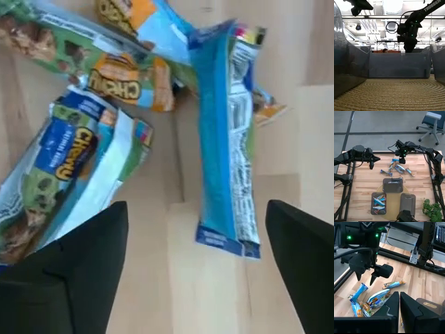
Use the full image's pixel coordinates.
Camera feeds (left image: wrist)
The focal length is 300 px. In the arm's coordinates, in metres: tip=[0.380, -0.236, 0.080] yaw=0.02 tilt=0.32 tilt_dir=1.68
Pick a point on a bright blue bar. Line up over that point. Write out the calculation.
Bright blue bar: at (225, 139)
Going straight down, the gripper lands at: (195, 188)
Error right in the image ≈ 0.013 m
Error up in the image ≈ 0.030 m
Image right, in the arm's axes = (cos(yaw), sin(yaw)) = (cos(0.02), sin(0.02)) = (1.000, 0.020)
Image up, in the arm's axes = (-sin(yaw), cos(yaw)) = (-0.020, 1.000)
Move = error right * image right + error up * image up = 0.013 * (1.000, 0.020) + 0.030 * (-0.020, 1.000) = (0.012, 0.030) m
Target = tip + move = (0.380, -0.236) + (0.012, 0.030) = (0.392, -0.206) m
Distance to move = sqrt(0.012^2 + 0.030^2) = 0.032 m
Lined up before the move (within 0.02 m)? 0.032 >= 0.02, so no
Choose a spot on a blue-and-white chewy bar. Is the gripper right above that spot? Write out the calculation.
Blue-and-white chewy bar: at (61, 186)
Going straight down, the gripper lands at: (195, 188)
Error right in the image ≈ -0.078 m
Error up in the image ≈ 0.004 m
Image right, in the arm's axes = (cos(yaw), sin(yaw)) = (cos(0.02), sin(0.02)) = (1.000, 0.020)
Image up, in the arm's axes = (-sin(yaw), cos(yaw)) = (-0.020, 1.000)
Move = error right * image right + error up * image up = -0.078 * (1.000, 0.020) + 0.004 * (-0.020, 1.000) = (-0.078, 0.002) m
Target = tip + move = (0.380, -0.236) + (-0.078, 0.002) = (0.302, -0.234) m
Distance to move = sqrt((-0.078)^2 + 0.002^2) = 0.078 m
Lined up (within 0.02 m)? 0.078 >= 0.02, so no
